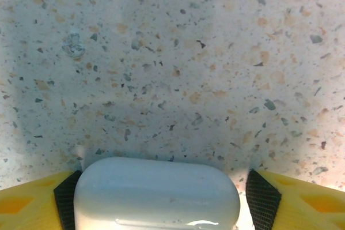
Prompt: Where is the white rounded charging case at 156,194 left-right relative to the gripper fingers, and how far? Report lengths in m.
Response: 0.003 to the left

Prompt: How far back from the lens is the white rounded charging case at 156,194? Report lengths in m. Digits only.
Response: 0.076

